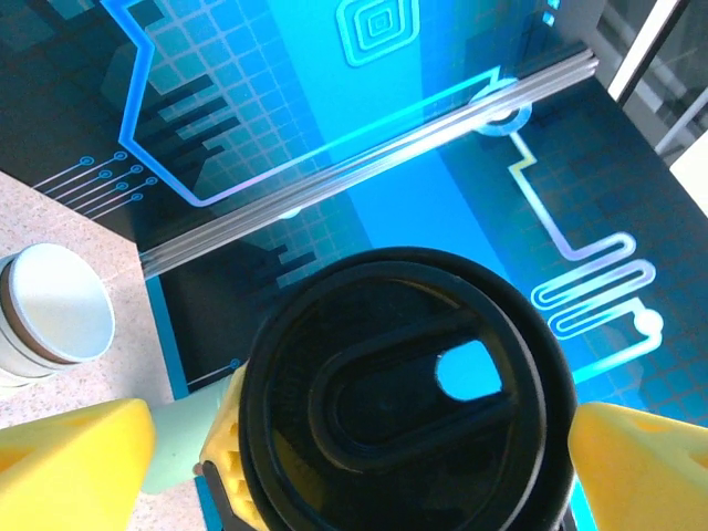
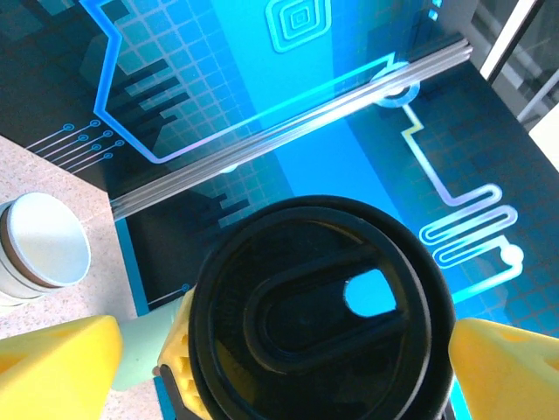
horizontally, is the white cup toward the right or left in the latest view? left
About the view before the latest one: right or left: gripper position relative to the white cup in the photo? right
